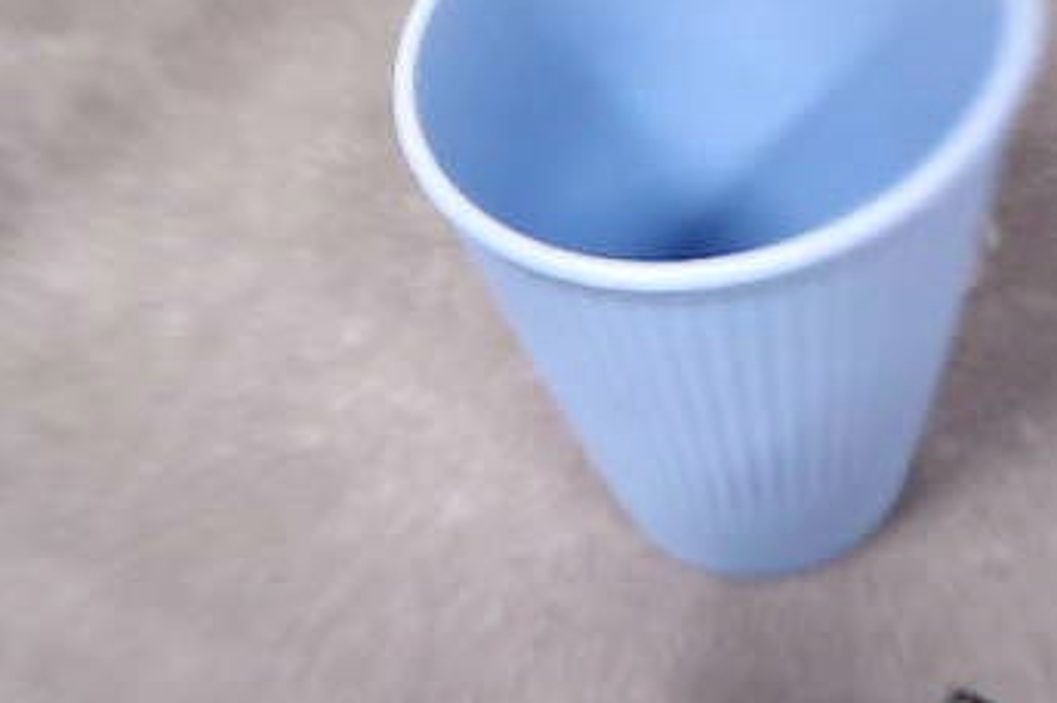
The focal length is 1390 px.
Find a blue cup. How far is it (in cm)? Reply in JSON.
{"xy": [713, 75], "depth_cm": 23.2}
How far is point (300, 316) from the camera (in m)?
0.32
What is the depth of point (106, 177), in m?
0.36
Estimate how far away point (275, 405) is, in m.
0.31
